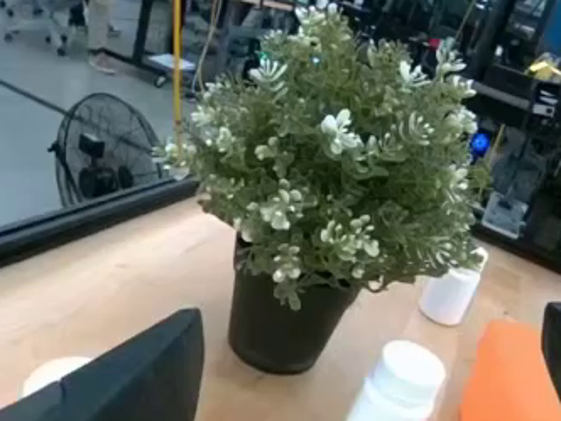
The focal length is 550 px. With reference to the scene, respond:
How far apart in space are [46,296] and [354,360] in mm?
215

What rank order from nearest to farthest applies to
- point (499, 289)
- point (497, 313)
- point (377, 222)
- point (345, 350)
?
point (377, 222) → point (345, 350) → point (497, 313) → point (499, 289)

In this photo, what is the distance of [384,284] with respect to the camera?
30.2 centimetres

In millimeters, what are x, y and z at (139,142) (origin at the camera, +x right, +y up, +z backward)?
(-478, 229, -1916)

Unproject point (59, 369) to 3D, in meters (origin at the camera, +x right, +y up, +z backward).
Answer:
(-0.087, -0.063, -0.222)

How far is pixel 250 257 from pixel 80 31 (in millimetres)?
4355

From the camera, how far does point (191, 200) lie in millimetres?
569

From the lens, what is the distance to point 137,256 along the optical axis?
445 millimetres

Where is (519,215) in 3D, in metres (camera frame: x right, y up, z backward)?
(0.342, -0.007, -0.759)

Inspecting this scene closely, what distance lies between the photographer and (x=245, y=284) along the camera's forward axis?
0.342 metres

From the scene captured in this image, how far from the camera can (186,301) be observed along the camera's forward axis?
1.330 ft

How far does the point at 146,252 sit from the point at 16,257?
96 millimetres

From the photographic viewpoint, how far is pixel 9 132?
270.0 cm

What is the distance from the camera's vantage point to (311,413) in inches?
13.02

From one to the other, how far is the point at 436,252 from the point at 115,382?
8.60 inches

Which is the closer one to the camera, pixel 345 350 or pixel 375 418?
pixel 375 418

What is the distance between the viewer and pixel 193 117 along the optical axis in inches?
12.33

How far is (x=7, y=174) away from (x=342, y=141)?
2338 mm

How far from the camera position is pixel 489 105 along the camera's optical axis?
1238 millimetres

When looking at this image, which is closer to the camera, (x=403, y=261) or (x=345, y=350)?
(x=403, y=261)

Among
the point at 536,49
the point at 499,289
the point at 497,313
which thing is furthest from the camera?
the point at 536,49

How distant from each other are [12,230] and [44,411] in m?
0.378

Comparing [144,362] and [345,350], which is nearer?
[144,362]
